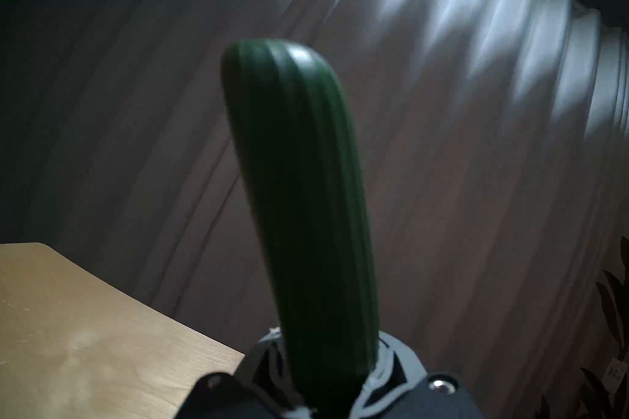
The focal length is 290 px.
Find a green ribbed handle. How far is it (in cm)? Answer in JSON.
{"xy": [288, 115], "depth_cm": 6.3}
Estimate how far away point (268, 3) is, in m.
1.079
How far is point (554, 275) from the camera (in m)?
1.172
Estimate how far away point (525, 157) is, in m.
1.174
